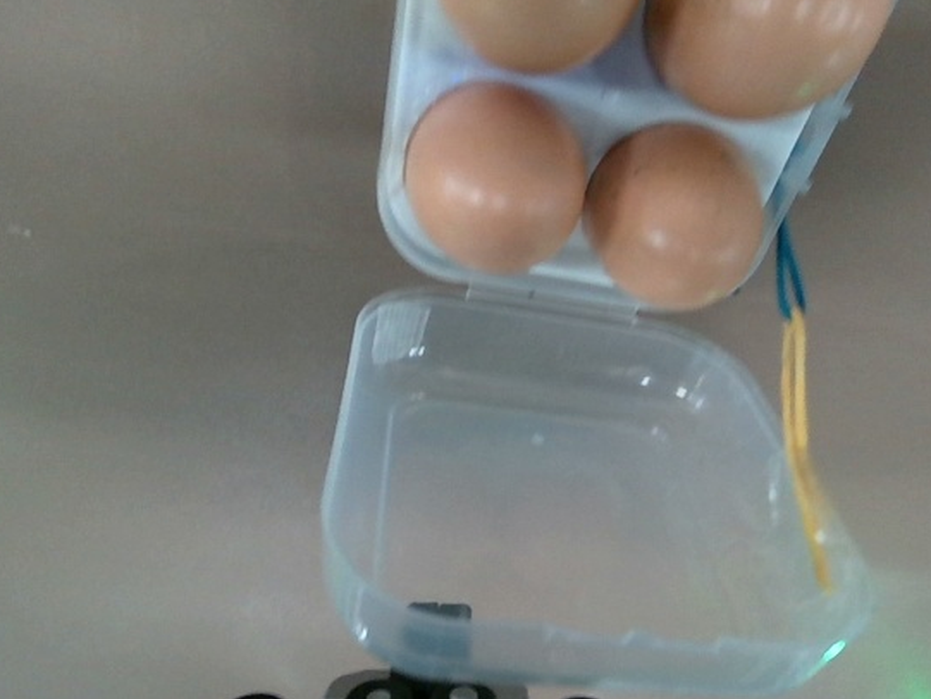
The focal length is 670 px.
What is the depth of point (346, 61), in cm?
17.6
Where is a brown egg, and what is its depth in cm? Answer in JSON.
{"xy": [758, 45], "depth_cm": 13.6}
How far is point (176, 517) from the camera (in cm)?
29.2
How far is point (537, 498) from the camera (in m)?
0.263
